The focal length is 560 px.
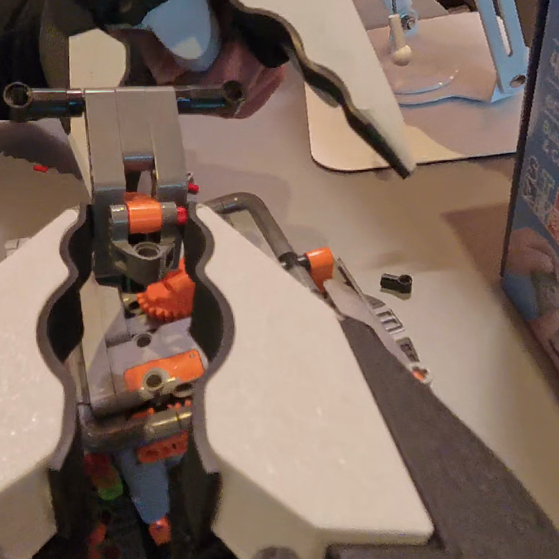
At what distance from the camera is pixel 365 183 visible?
0.41 meters

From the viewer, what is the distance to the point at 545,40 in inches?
9.39

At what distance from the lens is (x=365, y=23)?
596mm

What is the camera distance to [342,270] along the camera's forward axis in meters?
0.21

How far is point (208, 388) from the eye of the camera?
0.08m

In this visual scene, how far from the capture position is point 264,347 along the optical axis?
0.298 ft

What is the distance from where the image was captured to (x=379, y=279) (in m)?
0.35

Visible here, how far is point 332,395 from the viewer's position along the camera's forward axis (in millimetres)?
85

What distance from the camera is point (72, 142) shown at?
0.20 meters

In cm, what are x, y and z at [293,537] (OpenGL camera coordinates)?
(0.1, -3.0, -6.8)
